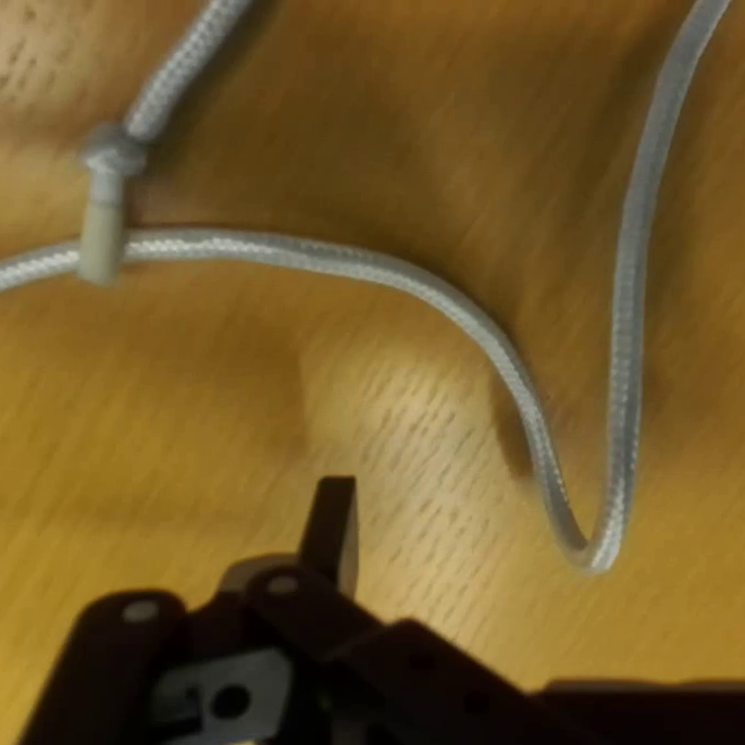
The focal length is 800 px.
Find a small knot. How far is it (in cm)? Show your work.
Position in the image: (112, 153)
Edges: (84, 144), (146, 155)
Apparent size = sqrt((146 - 84)^2 + (155 - 144)^2) = 63 px
Actual size ≈ 1.2 cm
Distance from the camera = focal length * actual size / apparent size = 800 * 1.2 / 63 = 15.2 cm
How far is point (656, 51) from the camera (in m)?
0.174
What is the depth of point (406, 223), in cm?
17.5
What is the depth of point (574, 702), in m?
0.093
